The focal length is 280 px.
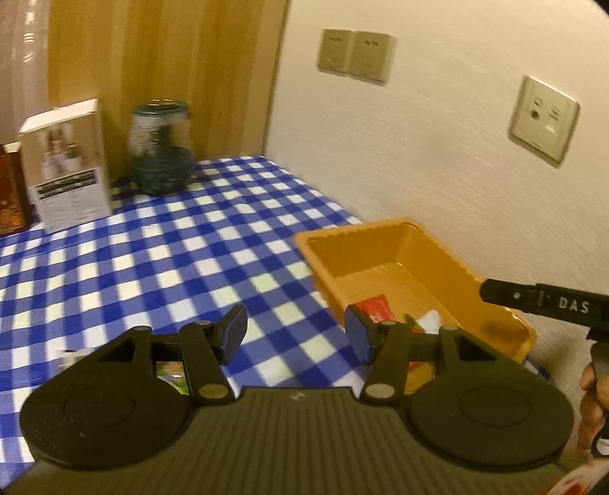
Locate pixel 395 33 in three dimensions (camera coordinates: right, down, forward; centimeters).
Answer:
(15.9, -33.2, 34.6)

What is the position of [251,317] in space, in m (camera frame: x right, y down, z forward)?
(-0.051, 0.086, 0.308)

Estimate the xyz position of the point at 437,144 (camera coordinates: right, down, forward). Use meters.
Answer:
(0.206, -0.142, 0.363)

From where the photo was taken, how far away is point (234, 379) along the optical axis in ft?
0.80

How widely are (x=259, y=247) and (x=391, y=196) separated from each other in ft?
0.77

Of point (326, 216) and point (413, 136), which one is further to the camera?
point (326, 216)

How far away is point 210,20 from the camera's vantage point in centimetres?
42.6

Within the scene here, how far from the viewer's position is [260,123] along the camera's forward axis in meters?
0.66

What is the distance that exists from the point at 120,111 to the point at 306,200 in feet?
1.36

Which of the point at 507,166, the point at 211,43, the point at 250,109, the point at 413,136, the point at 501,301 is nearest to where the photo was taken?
the point at 501,301

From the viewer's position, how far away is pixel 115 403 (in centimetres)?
4.8

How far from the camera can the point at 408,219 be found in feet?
1.37

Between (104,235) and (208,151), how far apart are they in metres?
0.33

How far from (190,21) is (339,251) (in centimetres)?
51.5

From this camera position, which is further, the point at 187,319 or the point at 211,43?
the point at 211,43

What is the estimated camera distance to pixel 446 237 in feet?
1.28

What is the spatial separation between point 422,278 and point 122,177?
23.58 inches

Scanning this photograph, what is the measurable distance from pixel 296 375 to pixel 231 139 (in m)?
0.55

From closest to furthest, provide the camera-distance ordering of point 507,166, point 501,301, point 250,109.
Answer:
1. point 501,301
2. point 507,166
3. point 250,109

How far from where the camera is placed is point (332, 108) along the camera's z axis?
0.50 m

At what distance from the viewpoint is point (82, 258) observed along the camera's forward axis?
32.1 centimetres

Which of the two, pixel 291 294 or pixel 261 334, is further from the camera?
pixel 291 294

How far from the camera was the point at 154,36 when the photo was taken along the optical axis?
1.253ft
